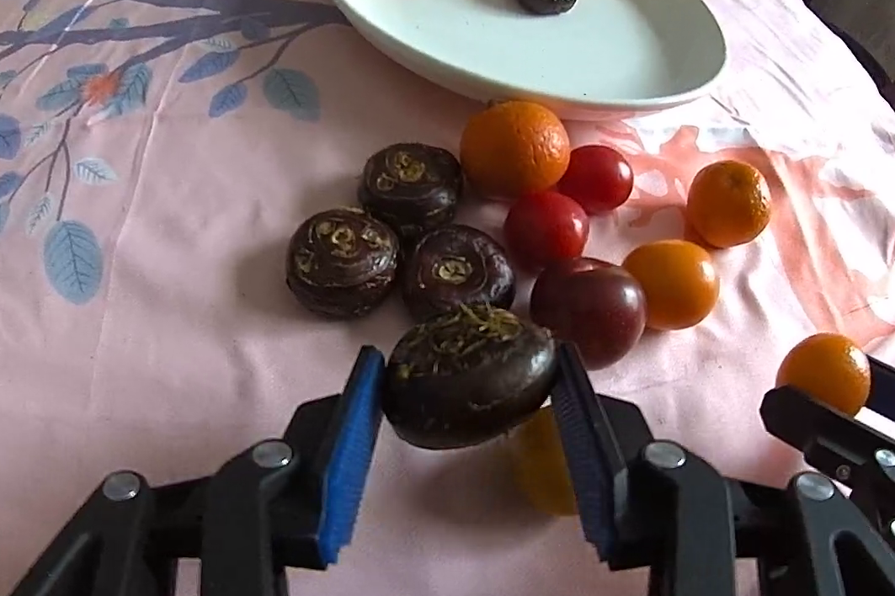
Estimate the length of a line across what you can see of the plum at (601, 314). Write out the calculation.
Physical size ≈ 3.9 cm
Edge pixels: (547, 269), (635, 343)
Size in pixels = √((635 - 547)² + (343 - 269)²) = 115 px
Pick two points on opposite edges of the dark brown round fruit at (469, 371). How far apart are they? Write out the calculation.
Physical size ≈ 3.3 cm
Edge pixels: (469, 305), (469, 446)
Size in pixels = 446 - 305 = 141 px
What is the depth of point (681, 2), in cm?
32.0
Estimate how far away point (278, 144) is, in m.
0.215
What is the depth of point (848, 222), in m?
0.251
